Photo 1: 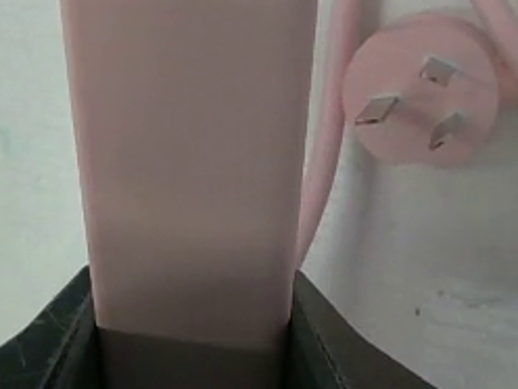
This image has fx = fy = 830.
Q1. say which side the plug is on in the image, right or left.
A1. right

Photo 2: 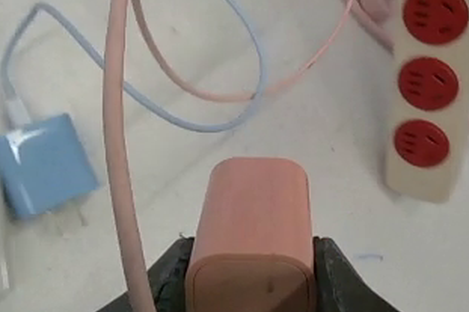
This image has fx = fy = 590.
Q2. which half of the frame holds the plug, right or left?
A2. left

